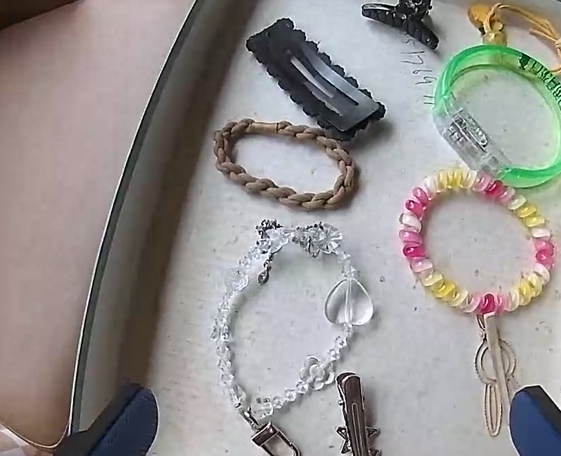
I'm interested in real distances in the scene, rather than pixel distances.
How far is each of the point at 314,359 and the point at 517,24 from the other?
0.219m

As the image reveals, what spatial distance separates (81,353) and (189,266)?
62mm

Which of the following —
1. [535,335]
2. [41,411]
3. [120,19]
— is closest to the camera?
[535,335]

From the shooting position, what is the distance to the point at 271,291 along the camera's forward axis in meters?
0.181

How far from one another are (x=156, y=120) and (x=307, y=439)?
0.154 m

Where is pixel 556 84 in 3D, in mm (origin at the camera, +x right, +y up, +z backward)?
(140, 79, -179)

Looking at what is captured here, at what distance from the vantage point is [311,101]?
193mm

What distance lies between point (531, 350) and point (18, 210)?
0.421 meters

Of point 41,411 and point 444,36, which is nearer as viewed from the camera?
point 444,36

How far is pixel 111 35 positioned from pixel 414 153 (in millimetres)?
364

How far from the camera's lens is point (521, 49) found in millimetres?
199

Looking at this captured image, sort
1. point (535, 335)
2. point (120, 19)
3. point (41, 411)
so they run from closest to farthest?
point (535, 335)
point (41, 411)
point (120, 19)

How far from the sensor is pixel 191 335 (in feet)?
0.595

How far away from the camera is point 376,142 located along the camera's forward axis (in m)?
0.192

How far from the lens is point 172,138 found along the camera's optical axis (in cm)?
19.5

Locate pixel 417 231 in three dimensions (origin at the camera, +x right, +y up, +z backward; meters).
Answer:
(0.058, -0.001, -0.175)

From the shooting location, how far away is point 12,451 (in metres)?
0.575

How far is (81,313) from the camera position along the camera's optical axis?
1.046 ft

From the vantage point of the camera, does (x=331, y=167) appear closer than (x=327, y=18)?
Yes

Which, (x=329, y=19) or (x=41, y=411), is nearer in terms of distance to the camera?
(x=329, y=19)

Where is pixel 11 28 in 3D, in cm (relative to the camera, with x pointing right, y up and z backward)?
(-36.3, 26.9, -43.7)

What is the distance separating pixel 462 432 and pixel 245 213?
0.451 ft

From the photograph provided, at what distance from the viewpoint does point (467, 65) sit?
0.194 meters
